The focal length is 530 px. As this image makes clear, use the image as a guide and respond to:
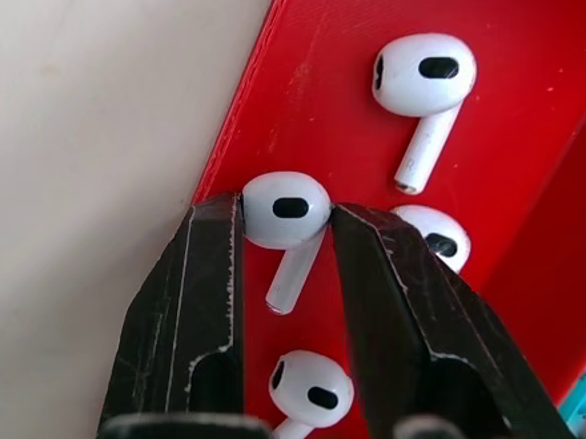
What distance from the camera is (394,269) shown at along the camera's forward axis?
7.7 centimetres

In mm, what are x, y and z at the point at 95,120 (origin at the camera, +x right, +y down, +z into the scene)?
(-37, -19, 95)

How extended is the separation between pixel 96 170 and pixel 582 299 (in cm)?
9.6

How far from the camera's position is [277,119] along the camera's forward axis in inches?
4.03

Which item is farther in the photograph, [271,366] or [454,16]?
[271,366]

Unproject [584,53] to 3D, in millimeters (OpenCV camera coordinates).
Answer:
(60, -34, 110)

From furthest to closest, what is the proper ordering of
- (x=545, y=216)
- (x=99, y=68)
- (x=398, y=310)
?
(x=545, y=216) → (x=99, y=68) → (x=398, y=310)

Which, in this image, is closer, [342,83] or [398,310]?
[398,310]

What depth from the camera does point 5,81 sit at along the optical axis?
0.090 metres

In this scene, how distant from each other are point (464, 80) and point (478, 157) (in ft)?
0.086

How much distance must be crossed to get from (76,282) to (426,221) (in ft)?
0.238

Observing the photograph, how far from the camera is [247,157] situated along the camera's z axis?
0.104 m

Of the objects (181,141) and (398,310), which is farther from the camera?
(181,141)

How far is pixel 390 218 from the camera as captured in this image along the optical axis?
3.62 inches

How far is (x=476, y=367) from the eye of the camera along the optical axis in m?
0.065

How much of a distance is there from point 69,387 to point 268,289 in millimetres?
49

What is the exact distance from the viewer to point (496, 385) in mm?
64

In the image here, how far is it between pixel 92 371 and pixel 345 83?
3.23 inches

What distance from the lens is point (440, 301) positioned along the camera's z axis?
73 mm

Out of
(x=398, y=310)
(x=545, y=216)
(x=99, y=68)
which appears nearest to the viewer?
(x=398, y=310)

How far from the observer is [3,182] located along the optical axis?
96 millimetres

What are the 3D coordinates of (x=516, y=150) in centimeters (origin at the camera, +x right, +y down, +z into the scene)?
(4.8, -1.5, 11.5)

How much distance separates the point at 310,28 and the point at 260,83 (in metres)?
0.014
